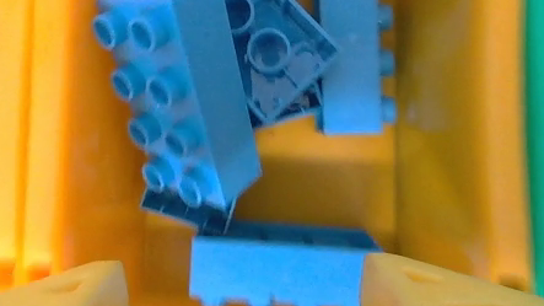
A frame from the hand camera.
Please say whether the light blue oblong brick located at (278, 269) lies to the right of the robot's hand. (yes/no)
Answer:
Yes
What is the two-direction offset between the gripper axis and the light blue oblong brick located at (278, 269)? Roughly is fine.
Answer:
Move the gripper 1 cm right and 4 cm down.
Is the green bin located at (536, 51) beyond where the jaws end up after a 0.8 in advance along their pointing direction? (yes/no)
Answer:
Yes
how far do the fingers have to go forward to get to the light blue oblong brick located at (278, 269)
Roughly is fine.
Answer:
Looks like 5 cm.
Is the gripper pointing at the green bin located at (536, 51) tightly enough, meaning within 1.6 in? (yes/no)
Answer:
No
